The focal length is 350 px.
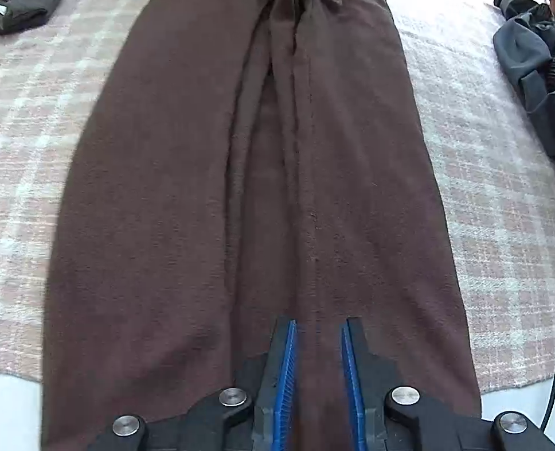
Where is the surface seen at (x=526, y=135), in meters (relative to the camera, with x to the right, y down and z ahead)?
(0.235, -0.090, 0.272)

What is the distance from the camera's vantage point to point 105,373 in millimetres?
136

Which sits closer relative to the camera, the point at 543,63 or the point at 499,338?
the point at 499,338

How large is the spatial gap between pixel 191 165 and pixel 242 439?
0.463 feet

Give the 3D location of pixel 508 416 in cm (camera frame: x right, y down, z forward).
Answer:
(5.1, 4.4, 5.9)

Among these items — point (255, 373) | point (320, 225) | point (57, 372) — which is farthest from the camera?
point (320, 225)

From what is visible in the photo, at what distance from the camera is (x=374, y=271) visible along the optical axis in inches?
7.13

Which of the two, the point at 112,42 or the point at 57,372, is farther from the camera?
the point at 112,42

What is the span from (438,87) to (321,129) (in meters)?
0.135

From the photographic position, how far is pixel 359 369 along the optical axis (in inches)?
3.49

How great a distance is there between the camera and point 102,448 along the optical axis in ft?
0.194

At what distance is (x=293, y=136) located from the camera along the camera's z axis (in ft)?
0.684

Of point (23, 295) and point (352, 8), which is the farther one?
point (352, 8)

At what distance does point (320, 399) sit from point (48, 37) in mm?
335

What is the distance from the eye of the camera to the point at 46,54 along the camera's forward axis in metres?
0.220

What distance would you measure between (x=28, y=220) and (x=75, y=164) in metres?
0.048

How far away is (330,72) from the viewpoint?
0.775 ft

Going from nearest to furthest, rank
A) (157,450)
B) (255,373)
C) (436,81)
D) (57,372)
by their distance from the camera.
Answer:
1. (157,450)
2. (255,373)
3. (57,372)
4. (436,81)

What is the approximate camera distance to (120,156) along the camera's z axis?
17.4 centimetres

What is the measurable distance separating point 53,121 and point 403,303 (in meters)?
0.250

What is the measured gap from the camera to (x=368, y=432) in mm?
67

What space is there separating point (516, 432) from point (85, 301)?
0.168 meters

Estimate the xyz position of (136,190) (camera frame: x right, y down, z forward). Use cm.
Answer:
(-7.2, -1.8, 17.0)
